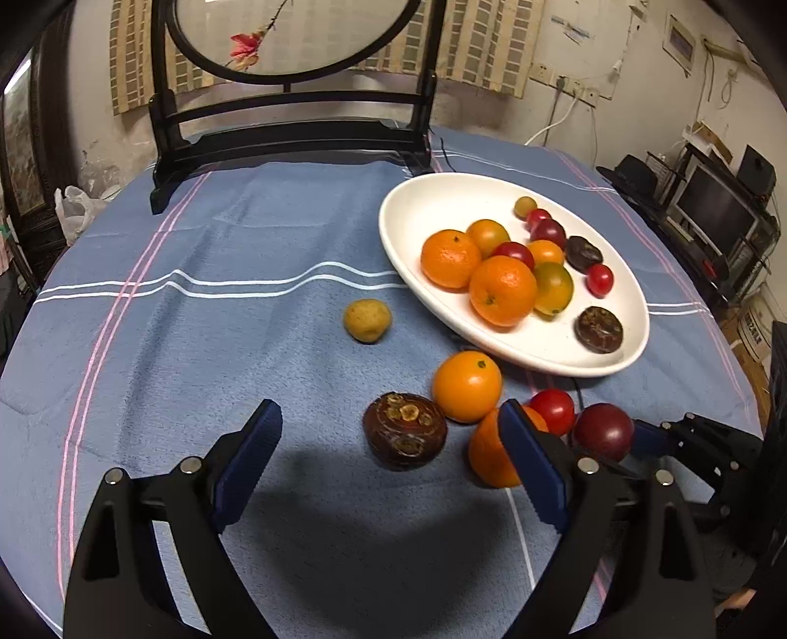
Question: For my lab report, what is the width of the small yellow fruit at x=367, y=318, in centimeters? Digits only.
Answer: 2.7

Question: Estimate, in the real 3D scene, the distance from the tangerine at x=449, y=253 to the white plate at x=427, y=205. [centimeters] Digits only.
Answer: 10.3

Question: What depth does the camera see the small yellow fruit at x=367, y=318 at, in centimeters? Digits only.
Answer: 17.7

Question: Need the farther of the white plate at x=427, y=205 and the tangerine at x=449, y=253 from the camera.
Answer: white plate

